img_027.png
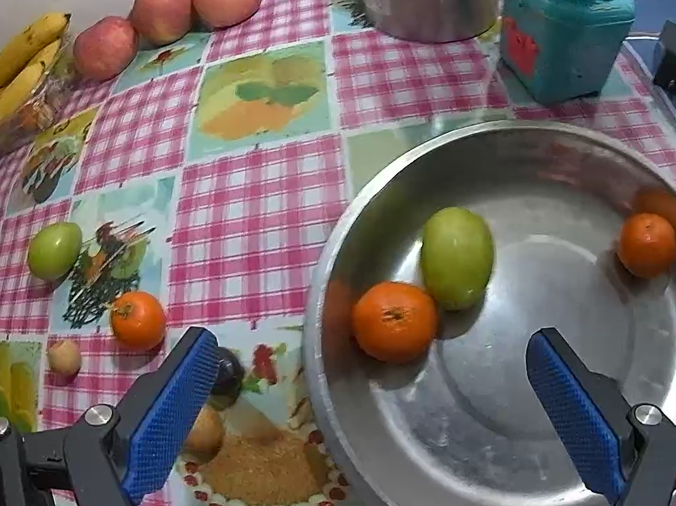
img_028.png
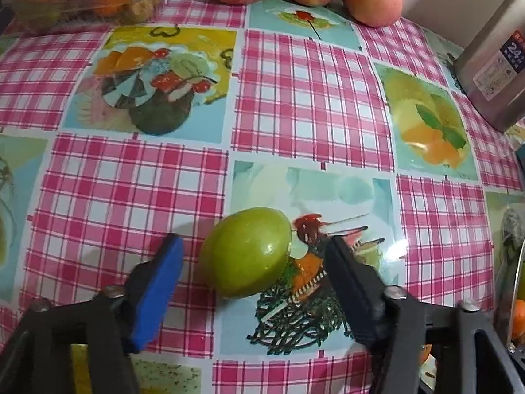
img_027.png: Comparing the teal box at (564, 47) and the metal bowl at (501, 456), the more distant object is the teal box.
